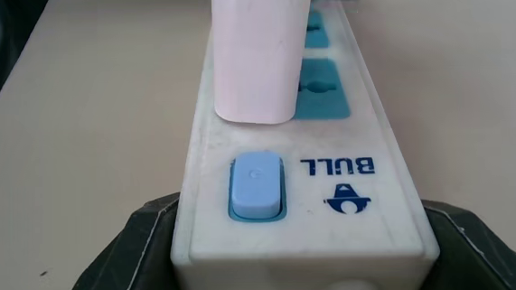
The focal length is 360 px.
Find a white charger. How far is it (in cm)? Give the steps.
Pixel: (257, 36)
Edge pixels: (213, 39), (304, 39)
Size in pixels = 304 - 213 = 91 px
Physical size ≈ 2.2 cm
Distance from the camera = focal length · physical size / size in pixels = 360 · 2.2 / 91 = 8.7 cm
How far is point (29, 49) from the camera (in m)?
0.183
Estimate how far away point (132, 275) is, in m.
0.061
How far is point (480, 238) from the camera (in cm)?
6.8
